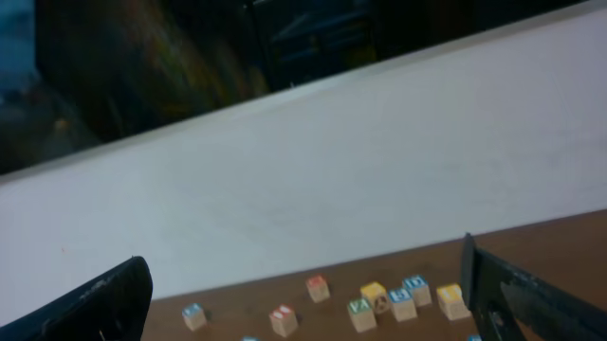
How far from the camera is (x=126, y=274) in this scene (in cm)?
8.2

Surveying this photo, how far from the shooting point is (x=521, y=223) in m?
0.604

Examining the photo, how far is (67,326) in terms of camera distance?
62mm

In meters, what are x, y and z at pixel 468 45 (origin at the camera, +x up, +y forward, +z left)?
(0.227, 0.562, -0.308)

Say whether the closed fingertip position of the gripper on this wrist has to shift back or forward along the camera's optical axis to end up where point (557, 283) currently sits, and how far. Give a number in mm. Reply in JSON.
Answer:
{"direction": "forward", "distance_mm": 334}

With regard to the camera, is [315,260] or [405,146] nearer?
[405,146]

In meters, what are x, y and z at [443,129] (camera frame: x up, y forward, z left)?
(0.077, 0.589, -0.274)

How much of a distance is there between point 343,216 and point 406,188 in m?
0.138

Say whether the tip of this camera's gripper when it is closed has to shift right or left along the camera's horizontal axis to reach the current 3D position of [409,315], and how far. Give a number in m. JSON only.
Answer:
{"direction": "right", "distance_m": 0.156}

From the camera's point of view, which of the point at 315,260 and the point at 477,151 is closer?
the point at 477,151

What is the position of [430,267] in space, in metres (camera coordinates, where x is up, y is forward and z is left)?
(-0.177, 0.552, -0.233)

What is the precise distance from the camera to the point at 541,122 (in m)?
0.569

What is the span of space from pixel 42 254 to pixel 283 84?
711 millimetres

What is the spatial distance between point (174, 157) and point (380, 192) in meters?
0.440

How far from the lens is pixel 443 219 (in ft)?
2.029

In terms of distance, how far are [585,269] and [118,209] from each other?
2.840 feet

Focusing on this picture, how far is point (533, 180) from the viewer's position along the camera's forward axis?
588 millimetres

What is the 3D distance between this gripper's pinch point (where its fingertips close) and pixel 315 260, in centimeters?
59.1

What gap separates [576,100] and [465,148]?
207 mm

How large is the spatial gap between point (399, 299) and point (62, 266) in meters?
0.778

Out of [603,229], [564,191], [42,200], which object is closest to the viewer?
[603,229]

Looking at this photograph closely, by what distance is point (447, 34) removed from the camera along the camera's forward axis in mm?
667

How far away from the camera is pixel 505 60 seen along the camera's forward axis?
1.830ft

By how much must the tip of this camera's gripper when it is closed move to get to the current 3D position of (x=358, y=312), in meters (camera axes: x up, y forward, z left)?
(-0.169, 0.343, -0.084)

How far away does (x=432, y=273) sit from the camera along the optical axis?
531 millimetres

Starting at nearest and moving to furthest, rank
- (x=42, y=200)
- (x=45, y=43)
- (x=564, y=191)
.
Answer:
(x=564, y=191), (x=42, y=200), (x=45, y=43)
